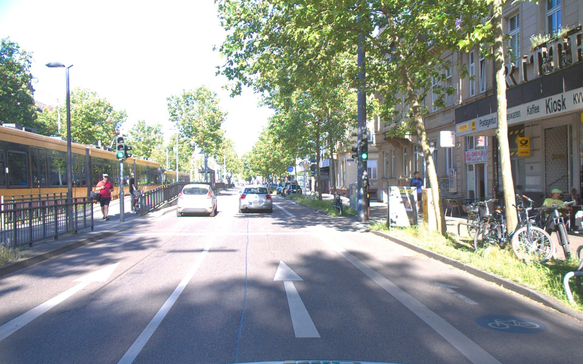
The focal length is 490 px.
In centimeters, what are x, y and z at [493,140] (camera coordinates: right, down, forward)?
(832, -154, 2071)

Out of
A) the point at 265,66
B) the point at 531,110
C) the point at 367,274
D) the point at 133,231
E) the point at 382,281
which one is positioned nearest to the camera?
the point at 382,281

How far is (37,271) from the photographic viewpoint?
8.36 m

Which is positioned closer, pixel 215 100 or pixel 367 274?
pixel 367 274

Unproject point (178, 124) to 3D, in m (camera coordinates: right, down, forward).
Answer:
(-11.95, -5.27, 49.96)

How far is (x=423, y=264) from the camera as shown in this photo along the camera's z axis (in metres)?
9.32

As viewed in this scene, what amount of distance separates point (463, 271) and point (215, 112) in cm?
4138

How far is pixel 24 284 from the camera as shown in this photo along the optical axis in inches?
285

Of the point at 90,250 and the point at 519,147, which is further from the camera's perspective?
the point at 519,147

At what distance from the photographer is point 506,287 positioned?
718 cm

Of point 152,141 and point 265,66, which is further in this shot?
point 152,141

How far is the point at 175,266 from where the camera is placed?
9013mm

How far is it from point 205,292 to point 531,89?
11958 mm

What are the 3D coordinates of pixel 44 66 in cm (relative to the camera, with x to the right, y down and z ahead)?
(-676, -288, 1315)

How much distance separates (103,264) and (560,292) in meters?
7.59

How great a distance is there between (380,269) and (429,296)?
6.83ft

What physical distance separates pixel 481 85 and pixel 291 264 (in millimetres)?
16101

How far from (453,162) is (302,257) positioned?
1680cm

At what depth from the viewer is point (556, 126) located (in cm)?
1670

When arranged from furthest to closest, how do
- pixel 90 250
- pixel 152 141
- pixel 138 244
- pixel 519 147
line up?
1. pixel 152 141
2. pixel 519 147
3. pixel 138 244
4. pixel 90 250

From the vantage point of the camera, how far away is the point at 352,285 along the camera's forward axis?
24.3ft

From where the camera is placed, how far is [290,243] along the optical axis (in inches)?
503

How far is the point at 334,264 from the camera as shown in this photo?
920 cm
